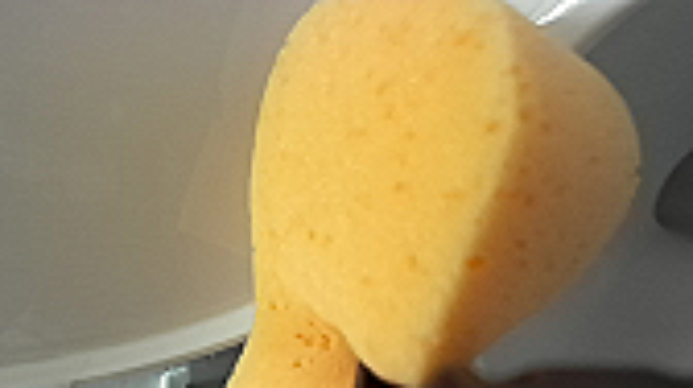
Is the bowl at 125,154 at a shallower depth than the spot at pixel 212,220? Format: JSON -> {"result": true}
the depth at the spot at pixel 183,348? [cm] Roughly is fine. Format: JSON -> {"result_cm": 21}
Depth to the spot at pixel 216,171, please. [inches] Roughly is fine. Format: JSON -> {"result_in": 7}
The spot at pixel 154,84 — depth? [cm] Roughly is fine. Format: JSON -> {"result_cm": 16}
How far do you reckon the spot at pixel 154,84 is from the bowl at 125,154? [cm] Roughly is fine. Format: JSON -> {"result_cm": 4}
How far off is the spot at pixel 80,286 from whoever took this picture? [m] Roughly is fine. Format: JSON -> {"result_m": 0.19}
